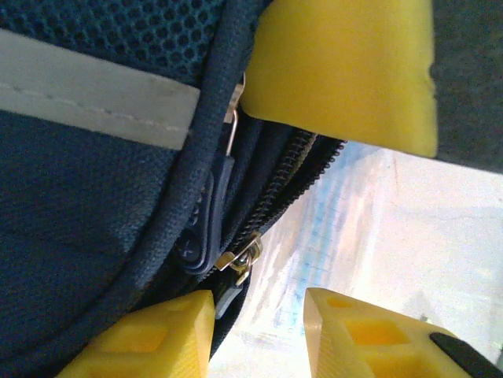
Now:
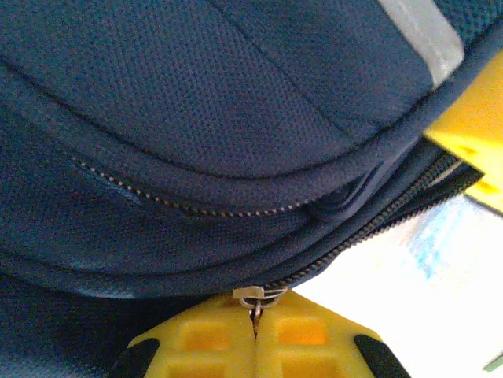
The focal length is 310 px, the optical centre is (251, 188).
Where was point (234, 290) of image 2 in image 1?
on the gripper
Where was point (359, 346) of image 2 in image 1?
on the gripper
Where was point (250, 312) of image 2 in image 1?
on the gripper
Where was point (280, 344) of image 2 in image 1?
on the gripper
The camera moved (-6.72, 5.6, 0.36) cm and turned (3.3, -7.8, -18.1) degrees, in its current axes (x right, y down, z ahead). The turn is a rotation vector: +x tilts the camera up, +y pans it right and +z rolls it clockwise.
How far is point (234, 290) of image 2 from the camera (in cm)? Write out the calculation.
Match in image 1: it moves with the camera, so can't triangulate
Depth ≈ 7.8 cm
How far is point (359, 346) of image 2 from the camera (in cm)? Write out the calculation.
Match in image 1: it moves with the camera, so can't triangulate
Depth ≈ 6.0 cm
